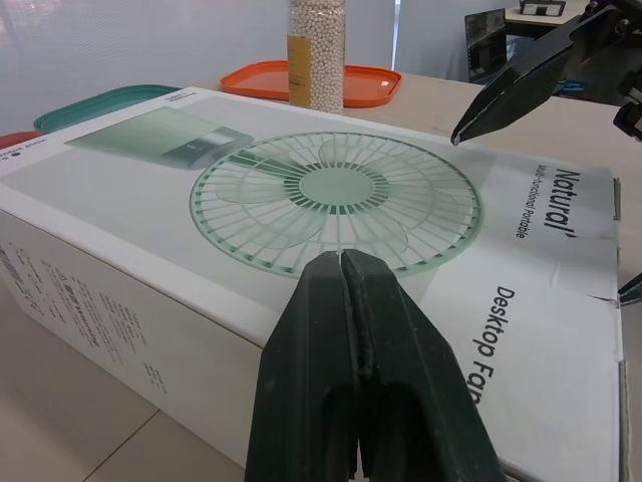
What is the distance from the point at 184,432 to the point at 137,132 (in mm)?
143

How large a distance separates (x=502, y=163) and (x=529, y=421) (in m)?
0.120

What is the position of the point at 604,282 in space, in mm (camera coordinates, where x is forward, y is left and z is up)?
(112, -82, -11)

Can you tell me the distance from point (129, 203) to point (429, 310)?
10.8 cm

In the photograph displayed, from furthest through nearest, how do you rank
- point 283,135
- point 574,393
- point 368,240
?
point 283,135 > point 368,240 > point 574,393

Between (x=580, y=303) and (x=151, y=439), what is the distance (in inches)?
6.51

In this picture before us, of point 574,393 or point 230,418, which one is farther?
point 230,418

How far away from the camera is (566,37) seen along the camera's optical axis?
0.152m

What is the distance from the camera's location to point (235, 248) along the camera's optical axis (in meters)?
0.119

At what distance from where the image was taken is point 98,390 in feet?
0.596

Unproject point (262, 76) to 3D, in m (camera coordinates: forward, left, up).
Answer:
(0.594, 0.089, 0.252)

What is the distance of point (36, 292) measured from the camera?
0.180 meters

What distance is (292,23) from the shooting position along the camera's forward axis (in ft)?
1.269

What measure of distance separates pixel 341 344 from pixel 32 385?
0.193 m

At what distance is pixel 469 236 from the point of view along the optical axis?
0.128m

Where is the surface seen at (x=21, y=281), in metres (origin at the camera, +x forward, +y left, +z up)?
(0.180, 0.138, -0.017)

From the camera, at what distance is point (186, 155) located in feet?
0.568

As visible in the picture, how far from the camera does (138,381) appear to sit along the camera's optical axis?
17.1 cm

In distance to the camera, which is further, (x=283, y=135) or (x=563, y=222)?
(x=283, y=135)

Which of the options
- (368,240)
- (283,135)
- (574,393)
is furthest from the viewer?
(283,135)

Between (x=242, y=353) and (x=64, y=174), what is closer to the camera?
(x=242, y=353)

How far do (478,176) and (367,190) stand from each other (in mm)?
49

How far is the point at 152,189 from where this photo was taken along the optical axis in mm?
148
